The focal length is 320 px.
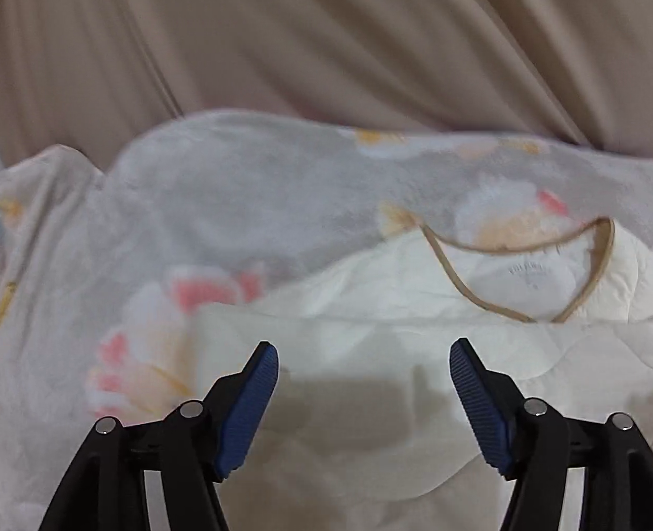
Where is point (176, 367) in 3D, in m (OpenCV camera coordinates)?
(-0.120, 0.080, 0.227)

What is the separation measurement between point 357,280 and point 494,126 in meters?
0.306

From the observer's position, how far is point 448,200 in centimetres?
30.2

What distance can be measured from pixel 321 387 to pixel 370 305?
0.076m

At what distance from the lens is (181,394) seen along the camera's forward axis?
21.3 cm

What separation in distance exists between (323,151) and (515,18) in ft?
0.948

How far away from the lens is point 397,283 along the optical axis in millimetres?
230

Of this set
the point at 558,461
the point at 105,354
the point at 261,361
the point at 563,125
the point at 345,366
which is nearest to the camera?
the point at 558,461

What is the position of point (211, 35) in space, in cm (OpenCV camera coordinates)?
(-15.4, -28.4, 31.0)

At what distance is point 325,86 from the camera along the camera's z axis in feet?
1.171

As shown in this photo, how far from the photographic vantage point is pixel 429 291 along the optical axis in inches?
8.80

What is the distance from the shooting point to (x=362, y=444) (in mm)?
145

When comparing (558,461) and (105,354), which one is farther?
(105,354)

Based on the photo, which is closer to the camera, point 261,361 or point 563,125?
point 261,361

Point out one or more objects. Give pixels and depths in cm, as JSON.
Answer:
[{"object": "grey floral blanket", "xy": [259, 212], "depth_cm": 31.9}, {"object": "tan-trimmed neckline", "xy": [520, 280], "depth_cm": 23.6}, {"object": "cream quilted garment", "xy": [573, 364], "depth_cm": 15.1}]

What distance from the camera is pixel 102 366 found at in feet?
0.754

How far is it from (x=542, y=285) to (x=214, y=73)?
45.0 centimetres

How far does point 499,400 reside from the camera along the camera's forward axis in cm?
7.3
